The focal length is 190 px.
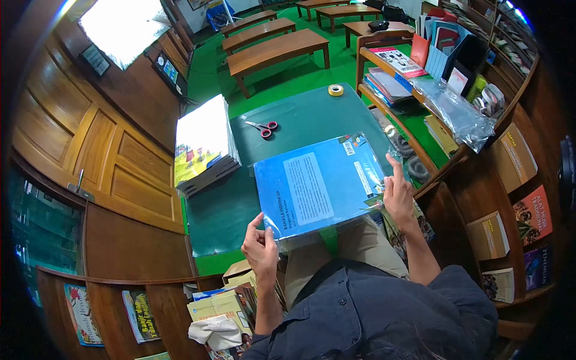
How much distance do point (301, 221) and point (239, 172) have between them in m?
0.216

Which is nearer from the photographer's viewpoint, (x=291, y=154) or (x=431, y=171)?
(x=291, y=154)

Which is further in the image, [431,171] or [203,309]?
[431,171]

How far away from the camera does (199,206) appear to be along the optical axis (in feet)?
1.571

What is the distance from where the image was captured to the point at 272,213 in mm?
417

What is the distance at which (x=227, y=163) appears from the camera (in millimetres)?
464

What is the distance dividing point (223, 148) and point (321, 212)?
0.965ft

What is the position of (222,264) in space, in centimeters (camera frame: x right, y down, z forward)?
(-47.9, 57.8, 114.0)

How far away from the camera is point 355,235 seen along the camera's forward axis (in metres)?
0.548

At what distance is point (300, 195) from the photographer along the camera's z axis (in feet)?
1.384

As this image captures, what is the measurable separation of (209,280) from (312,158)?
0.763 meters

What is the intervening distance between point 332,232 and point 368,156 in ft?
1.107

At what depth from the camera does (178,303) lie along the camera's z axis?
1.898 feet

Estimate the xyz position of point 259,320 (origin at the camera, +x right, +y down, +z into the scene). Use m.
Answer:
(-0.069, 0.299, 0.312)

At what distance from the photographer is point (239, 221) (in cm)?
43.8

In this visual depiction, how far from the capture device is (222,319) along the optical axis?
429 mm

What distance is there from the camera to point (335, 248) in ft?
1.901

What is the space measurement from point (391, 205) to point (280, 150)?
1.021ft

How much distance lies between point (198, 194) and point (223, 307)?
0.367 metres

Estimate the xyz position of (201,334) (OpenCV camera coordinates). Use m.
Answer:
(-0.289, 0.489, 0.388)

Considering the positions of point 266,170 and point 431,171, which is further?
point 431,171
